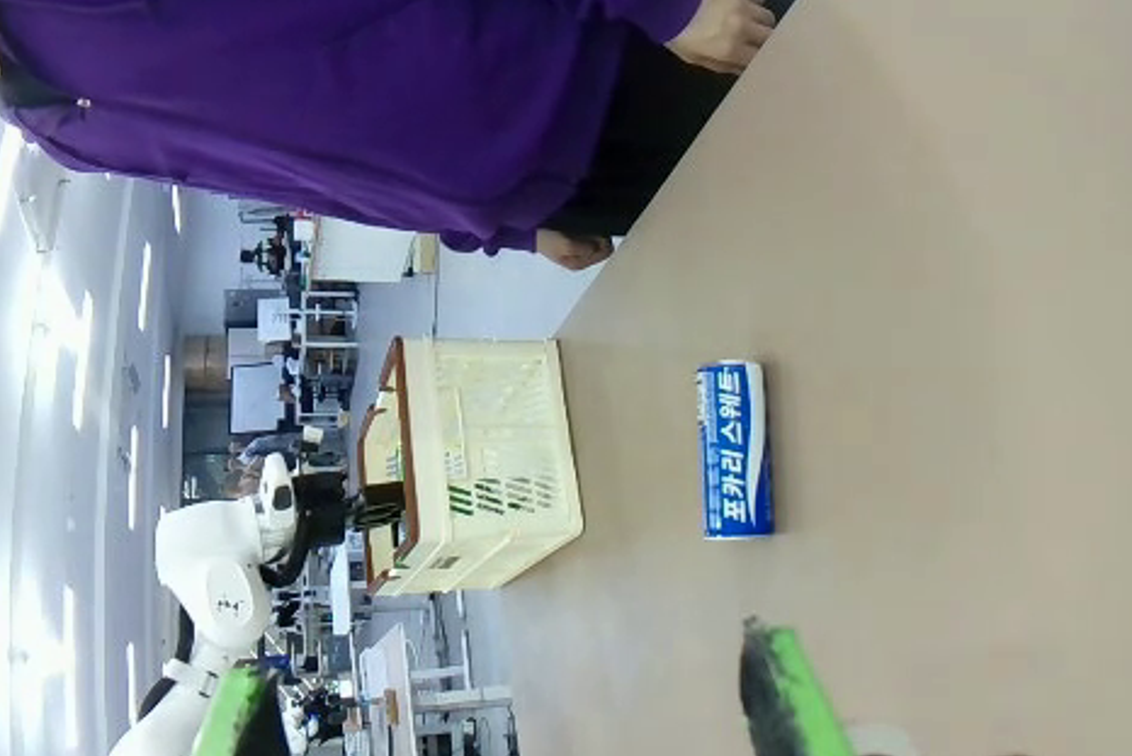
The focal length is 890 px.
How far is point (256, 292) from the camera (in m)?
4.876
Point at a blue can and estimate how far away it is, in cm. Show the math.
Position in the image: (734, 441)
Edges: (730, 362), (740, 537)
Apparent size = sqrt((740 - 730)**2 + (537 - 362)**2) = 175 px
True size ~ 11.8 cm
Distance = focal length * true size / apparent size = 890 * 11.8 / 175 = 60.0 cm
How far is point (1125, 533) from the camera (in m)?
0.322
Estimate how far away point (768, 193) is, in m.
0.586
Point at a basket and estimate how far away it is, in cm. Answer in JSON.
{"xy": [465, 429], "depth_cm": 83.4}
